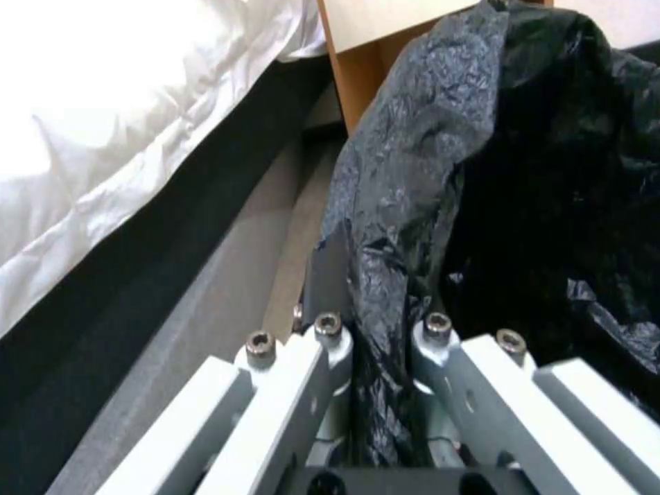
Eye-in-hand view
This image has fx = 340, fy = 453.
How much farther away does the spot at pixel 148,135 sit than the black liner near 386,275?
271mm
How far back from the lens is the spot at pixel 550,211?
184mm
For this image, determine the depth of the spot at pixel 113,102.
333mm
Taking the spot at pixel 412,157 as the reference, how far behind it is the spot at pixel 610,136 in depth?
46mm
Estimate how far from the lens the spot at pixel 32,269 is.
282mm
